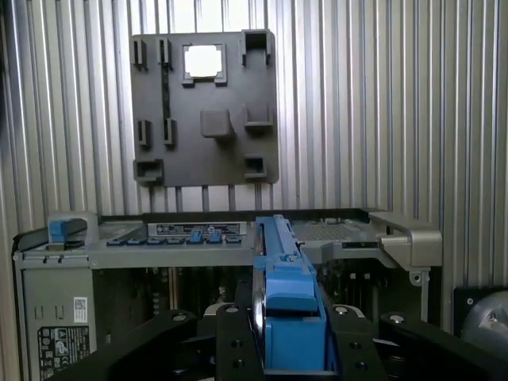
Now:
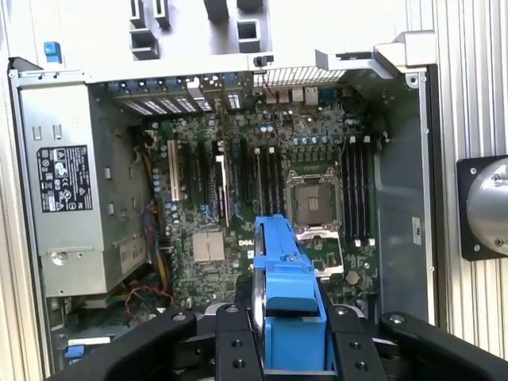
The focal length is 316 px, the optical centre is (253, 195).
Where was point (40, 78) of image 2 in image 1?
[44, 261]
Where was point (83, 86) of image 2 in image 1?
[88, 271]
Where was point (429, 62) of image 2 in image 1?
[433, 263]
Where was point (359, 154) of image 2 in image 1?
[358, 286]
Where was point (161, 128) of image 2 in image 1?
hidden
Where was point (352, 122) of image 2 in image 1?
hidden
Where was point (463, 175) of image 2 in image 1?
[460, 304]
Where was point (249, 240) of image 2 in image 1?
hidden
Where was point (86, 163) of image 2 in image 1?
[88, 342]
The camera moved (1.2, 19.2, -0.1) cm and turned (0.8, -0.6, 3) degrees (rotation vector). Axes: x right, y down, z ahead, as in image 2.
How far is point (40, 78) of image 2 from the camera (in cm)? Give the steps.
Same point in image 1: (44, 261)
Lens distortion: small
With the camera's turn undone = (44, 261) rotated by (-0.8, 0.6, -3) degrees = (52, 276)
Parallax in y = 276 − 78 = 198 px
Pixels from centre = 276 − 195 = 81 px
Depth = (focal length × move down − pixels from centre × move ahead) / parallax = (316 × 19.2 − 81 × (-0.1)) / 198 = (6067.2 − (-8.1)) / 198 = 6075.3 / 198 = 30.7 cm
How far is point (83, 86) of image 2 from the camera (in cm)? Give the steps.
Same point in image 1: (88, 271)
Lens distortion: small
With the camera's turn undone = (88, 271) rotated by (-0.8, 0.6, -3) degrees = (96, 284)
Parallax in y = 284 − 86 = 198 px
Pixels from centre = 284 − 195 = 89 px
Depth = (focal length × move down − pixels from centre × move ahead) / parallax = (316 × 19.2 − 89 × (-0.1)) / 198 = (6067.2 − (-8.9)) / 198 = 6076.1 / 198 = 30.7 cm
